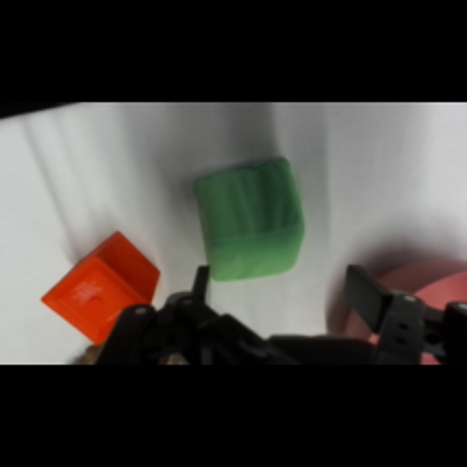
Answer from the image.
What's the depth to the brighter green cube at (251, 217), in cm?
around 18.7 centimeters
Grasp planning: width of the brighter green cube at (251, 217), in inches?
around 3.0 inches
